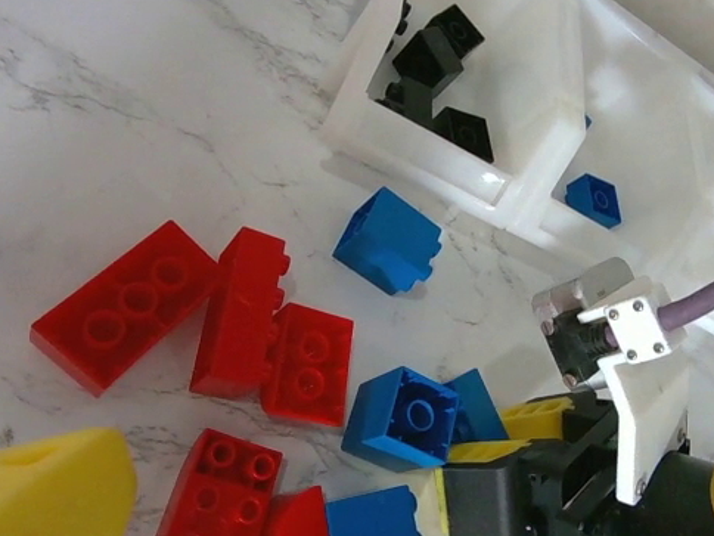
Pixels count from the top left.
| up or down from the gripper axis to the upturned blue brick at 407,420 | Down |
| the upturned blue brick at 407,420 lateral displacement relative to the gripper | 0.7 cm left |
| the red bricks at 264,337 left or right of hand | Left |
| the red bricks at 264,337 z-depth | 22.4 cm |
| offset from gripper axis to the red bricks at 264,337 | 6.2 cm left / 5.6 cm down |
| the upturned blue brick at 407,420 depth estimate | 23.8 cm |
